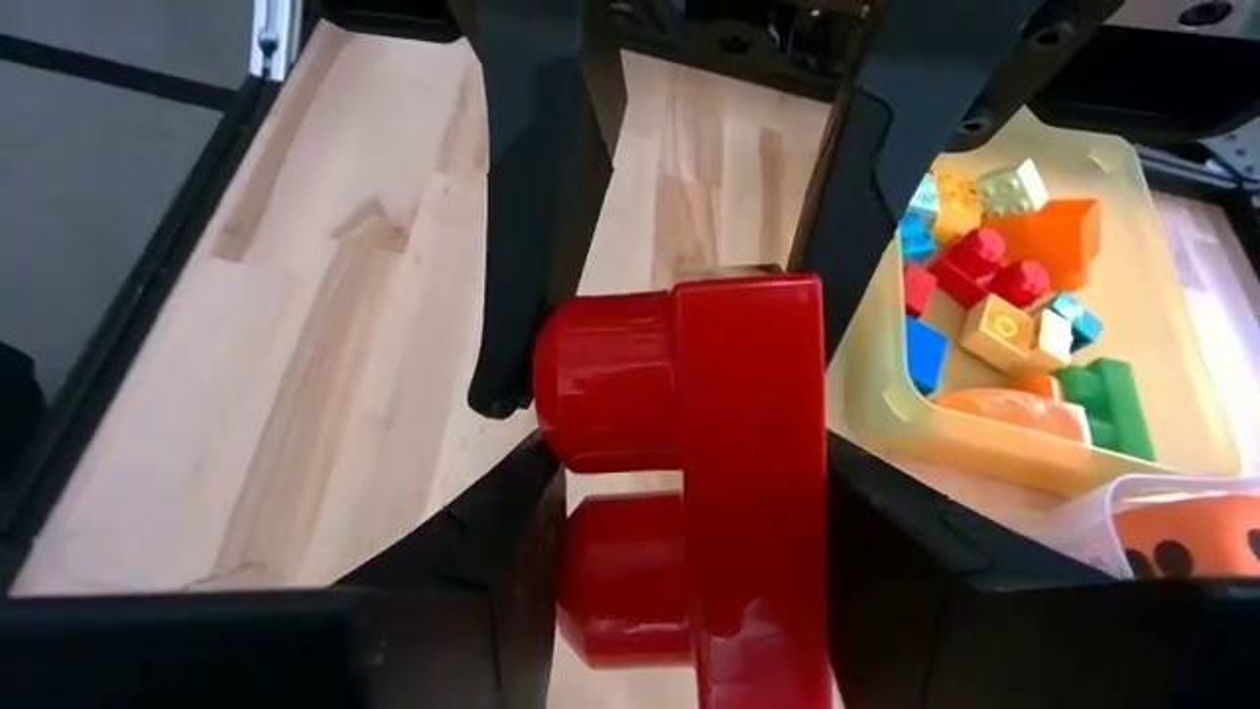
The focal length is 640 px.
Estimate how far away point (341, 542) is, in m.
0.27
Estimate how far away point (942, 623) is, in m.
0.06
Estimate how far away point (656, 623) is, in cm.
9.1
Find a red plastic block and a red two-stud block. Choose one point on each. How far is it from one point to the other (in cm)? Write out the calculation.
Red plastic block: pixel (693, 574), depth ≈ 8.6 cm
Red two-stud block: pixel (969, 262), depth ≈ 39.5 cm
Offset across the image ≈ 21.9 cm
Depth offset = 39.5 - 8.6 = 30.9 cm
Straight-line distance = sqrt(offset across the image^2 + depth offset^2) = sqrt(21.9^2 + 30.9^2) = 37.9 cm
